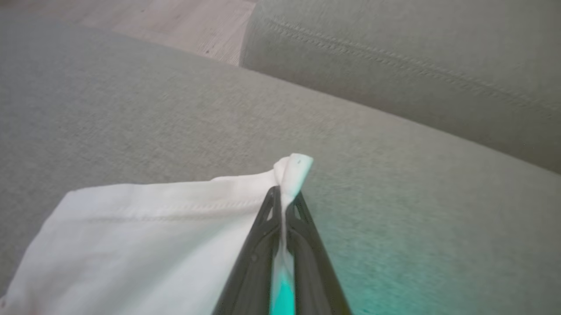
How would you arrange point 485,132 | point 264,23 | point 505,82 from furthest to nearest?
1. point 264,23
2. point 485,132
3. point 505,82

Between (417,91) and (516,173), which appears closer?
(516,173)

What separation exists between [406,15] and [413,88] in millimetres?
79

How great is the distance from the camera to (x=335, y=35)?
0.24 m

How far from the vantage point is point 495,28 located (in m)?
0.21

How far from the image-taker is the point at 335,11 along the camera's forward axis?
0.788 ft

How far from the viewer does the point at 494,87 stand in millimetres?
206

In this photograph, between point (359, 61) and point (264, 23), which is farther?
point (264, 23)

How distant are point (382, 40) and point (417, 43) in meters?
0.04

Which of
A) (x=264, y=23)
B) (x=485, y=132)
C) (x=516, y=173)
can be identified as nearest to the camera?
(x=516, y=173)

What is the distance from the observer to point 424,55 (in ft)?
0.72

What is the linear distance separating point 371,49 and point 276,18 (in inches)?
4.80

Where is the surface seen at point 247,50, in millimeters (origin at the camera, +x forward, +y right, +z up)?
(292, -45, 170)

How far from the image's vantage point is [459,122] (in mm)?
232

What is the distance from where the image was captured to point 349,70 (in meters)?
0.25

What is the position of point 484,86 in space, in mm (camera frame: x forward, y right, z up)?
(209, 204, 89)

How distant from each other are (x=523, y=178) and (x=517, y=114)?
5.35 inches

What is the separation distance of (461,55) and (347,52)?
0.11 m

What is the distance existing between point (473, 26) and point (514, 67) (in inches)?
2.31

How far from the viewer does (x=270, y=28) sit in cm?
26.5

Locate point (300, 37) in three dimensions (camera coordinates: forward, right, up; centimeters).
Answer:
(25.0, 2.3, 16.1)

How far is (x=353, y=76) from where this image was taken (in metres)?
0.25

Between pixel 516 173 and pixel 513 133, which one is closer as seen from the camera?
pixel 516 173
